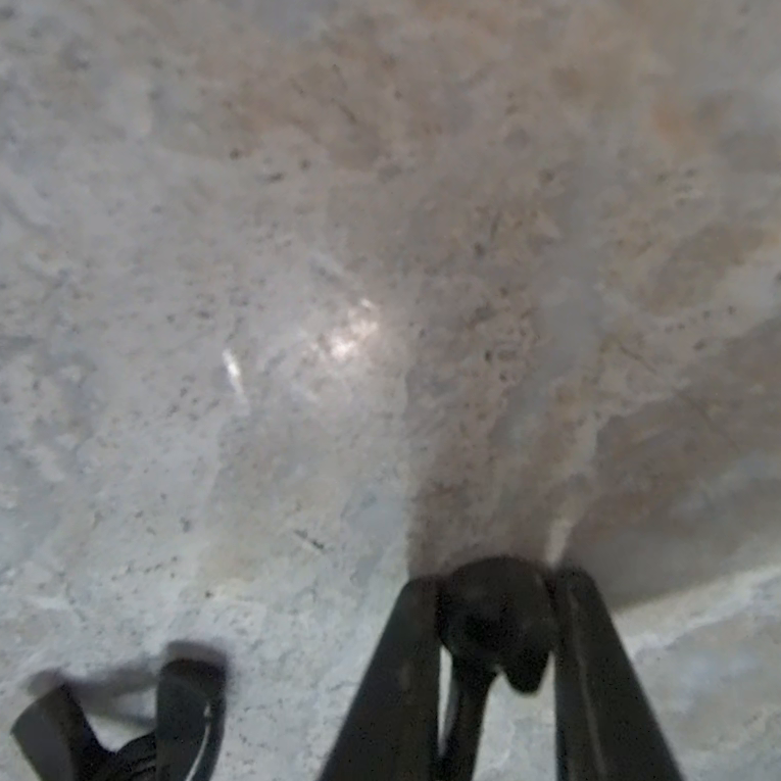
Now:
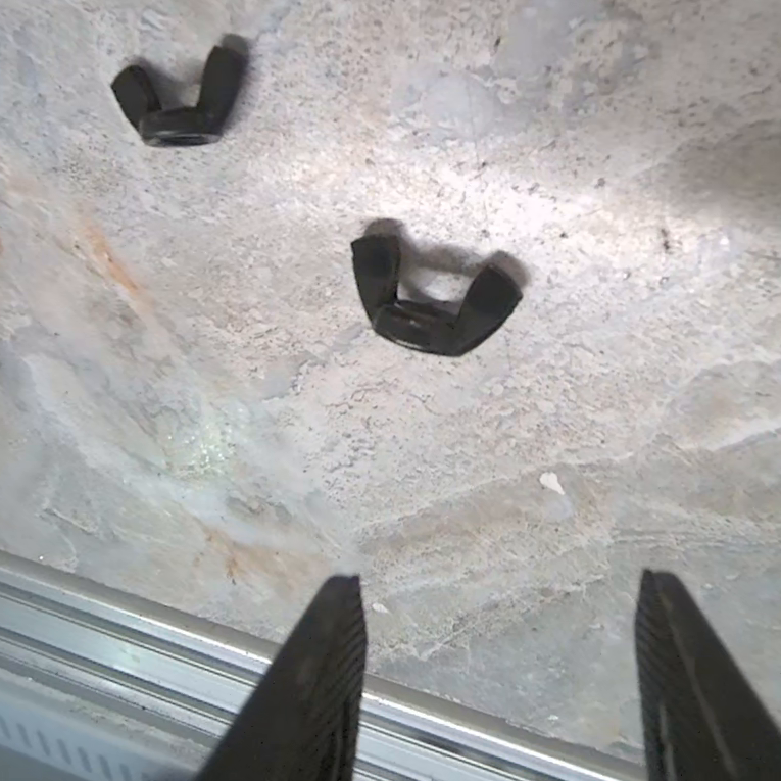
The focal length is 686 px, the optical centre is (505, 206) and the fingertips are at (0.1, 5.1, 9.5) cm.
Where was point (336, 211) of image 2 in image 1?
out of view
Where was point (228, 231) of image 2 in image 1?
out of view
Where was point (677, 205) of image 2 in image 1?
[284, 499]
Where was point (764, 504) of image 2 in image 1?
[702, 730]
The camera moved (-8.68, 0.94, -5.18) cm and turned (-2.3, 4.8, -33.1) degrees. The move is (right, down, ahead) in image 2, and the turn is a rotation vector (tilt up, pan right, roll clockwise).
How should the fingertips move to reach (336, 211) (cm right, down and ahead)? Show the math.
In image 1: out of view, so can't triangulate
Estimated depth ~ 16.5 cm
Right of the camera = (x - centre x) * depth / focal length = (336 - 505) * 16.5 / 686 = -4.1 cm
Down from the camera = (y - centre y) * depth / focal length = (211 - 206) * 16.5 / 686 = 0.1 cm
Offset = (right, down, depth) - fingertips = (-4.1, 0.1, 16.5) - (0.1, 5.1, 9.5) = (-4.2, -5.0, 7.0) cm
Between the fingers? no
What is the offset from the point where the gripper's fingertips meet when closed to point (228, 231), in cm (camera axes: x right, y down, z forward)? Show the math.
In image 1: out of view, so can't triangulate
Estimated depth ~ 17.7 cm
Right of the camera = (x - centre x) * depth / focal length = (228 - 505) * 17.7 / 686 = -7.1 cm
Down from the camera = (y - centre y) * depth / focal length = (231 - 206) * 17.7 / 686 = 0.6 cm
Offset = (right, down, depth) - fingertips = (-7.1, 0.6, 17.7) - (0.1, 5.1, 9.5) = (-7.2, -4.5, 8.2) cm
Between the fingers? no
